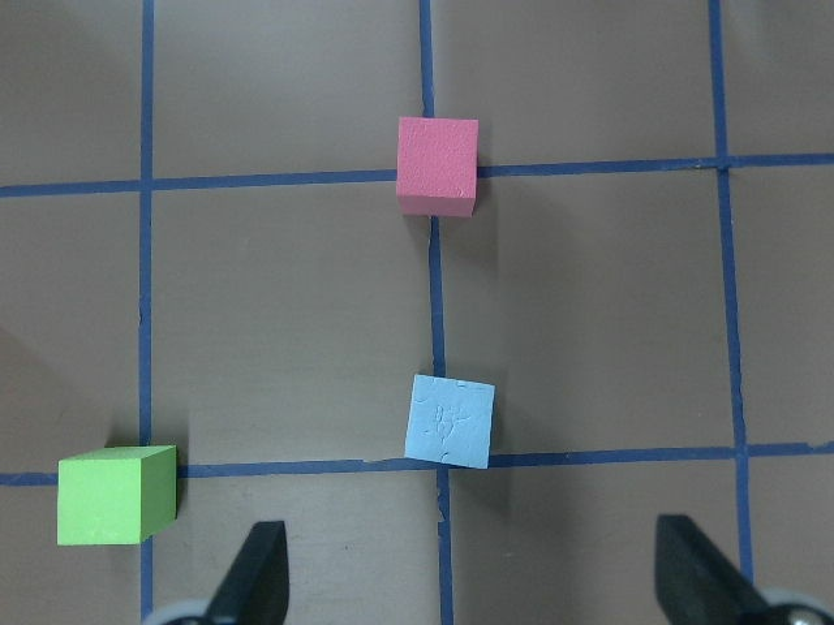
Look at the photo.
Input: The green block @ column 116, row 492 doesn't move. Which direction in the frame, up or down, does the pink block @ column 437, row 164 have to travel to reach it? Return JSON.
Output: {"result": "down"}
Input: From the camera's viewpoint, is the green block @ column 116, row 492 to the left of the gripper? Return JSON.
Output: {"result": true}
Input: To bring the pink block @ column 437, row 164 to the green block @ column 116, row 492, should the robot move it toward the left or the right side of the image? Return JSON.
Output: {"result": "left"}
